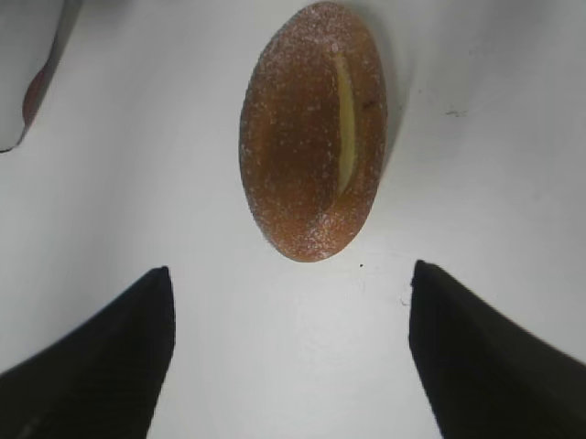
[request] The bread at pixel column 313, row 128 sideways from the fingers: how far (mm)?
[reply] 10 right
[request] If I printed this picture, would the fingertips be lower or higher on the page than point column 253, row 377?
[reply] higher
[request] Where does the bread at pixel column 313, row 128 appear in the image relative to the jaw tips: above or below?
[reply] above
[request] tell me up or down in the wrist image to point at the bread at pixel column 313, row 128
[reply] up
